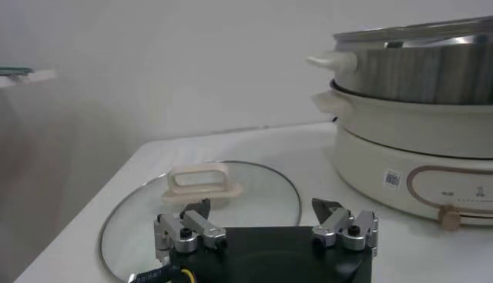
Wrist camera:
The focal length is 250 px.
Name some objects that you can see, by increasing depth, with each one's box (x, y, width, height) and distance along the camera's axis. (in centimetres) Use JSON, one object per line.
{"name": "glass pot lid", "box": [334, 16, 159, 26], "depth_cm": 21.1}
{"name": "stainless steel steamer pot", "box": [309, 16, 184, 89], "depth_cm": 23.0}
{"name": "white electric cooker", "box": [309, 17, 184, 213], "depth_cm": 25.8}
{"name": "glass pot lid", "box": [99, 161, 202, 121], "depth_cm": 38.4}

